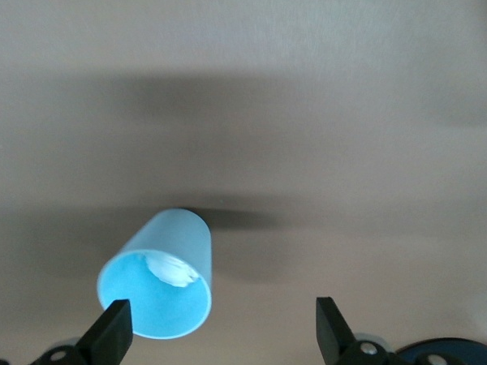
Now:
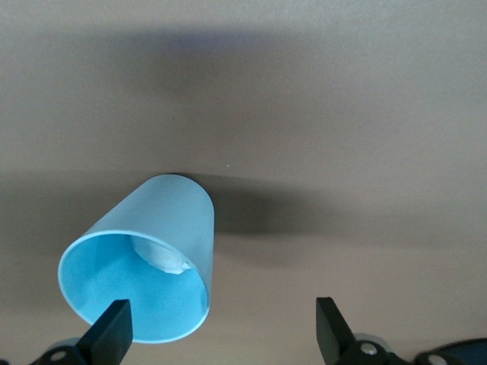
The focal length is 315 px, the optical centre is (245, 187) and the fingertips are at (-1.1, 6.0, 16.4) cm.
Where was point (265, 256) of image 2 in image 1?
[257, 272]
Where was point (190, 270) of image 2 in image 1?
[194, 282]
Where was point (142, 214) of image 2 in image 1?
[153, 237]
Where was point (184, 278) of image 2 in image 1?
[189, 289]
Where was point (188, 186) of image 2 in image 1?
[191, 217]
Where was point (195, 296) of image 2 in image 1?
[200, 301]
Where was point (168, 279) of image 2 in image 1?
[176, 291]
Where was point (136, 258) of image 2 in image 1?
[151, 276]
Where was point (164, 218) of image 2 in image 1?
[171, 239]
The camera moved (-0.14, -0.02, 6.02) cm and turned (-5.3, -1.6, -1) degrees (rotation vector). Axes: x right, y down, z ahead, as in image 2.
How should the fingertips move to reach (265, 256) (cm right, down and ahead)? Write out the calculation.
Same point in image 1: (257, 272)
Lens distortion: small, but the shift is too small to rely on once the turn is undone
Estimated depth ≈ 24.4 cm
Right of the camera = (x - centre x) · depth / focal length = (265 - 245) · 24.4 / 315 = 1.5 cm
Down from the camera = (y - centre y) · depth / focal length = (256 - 187) · 24.4 / 315 = 5.3 cm
From the fingertips = (right, down, depth) - fingertips = (1.5, 5.3, 24.4) - (-1.1, 6.0, 16.4) = (2.6, -0.7, 8.0) cm
Between the fingers? no
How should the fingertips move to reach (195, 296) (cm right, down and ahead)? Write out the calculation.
Same point in image 1: (200, 301)
Lens distortion: small
Without the rotation = (200, 301) rotated by (5.3, 1.6, 1) degrees = (208, 268)
Disparity in y = 268 - 296 = -28 px
Pixels from centre = 268 - 187 = 81 px
Depth = (focal length · move down - pixels from centre · move ahead) / disparity = (315 · (-0.02) - 81 · 6.02) / (-28) = (-6.3 - 487.62) / (-28) = -493.92 / (-28) = 17.6 cm
Right of the camera = (x - centre x) · depth / focal length = (195 - 245) · 17.6 / 315 = -2.8 cm
Down from the camera = (y - centre y) · depth / focal length = (296 - 187) · 17.6 / 315 = 6.1 cm
From the fingertips = (right, down, depth) - fingertips = (-2.8, 6.1, 17.6) - (-1.1, 6.0, 16.4) = (-1.7, 0.1, 1.2) cm
Between the fingers? maybe
